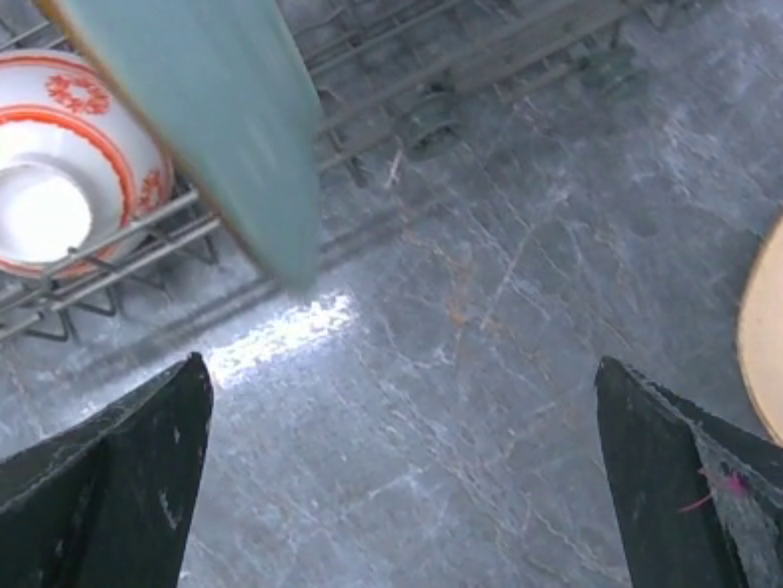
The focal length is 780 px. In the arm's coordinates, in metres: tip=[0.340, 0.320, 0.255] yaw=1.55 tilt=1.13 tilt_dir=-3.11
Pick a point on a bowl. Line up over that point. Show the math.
Bowl: pixel (36, 163)
Going straight down, the gripper lands at: (453, 442)
Gap right in the image ≈ -0.168 m
Gap up in the image ≈ 0.111 m
Image right, in the arm's axes = (cos(yaw), sin(yaw)) = (cos(1.55), sin(1.55)) = (0.021, 1.000)
Image up, in the arm's axes = (-sin(yaw), cos(yaw)) = (-1.000, 0.021)
Move = gap right × image right + gap up × image up = -0.168 × (0.021, 1.000) + 0.111 × (-1.000, 0.021) = (-0.115, -0.166) m
New position = tip + move = (0.340, 0.320) + (-0.115, -0.166) = (0.225, 0.154) m
Distance to move = √((-0.115)² + (-0.166)²) = 0.202 m
Already lined up (within 0.02 m)? 0.202 ≥ 0.02, so no
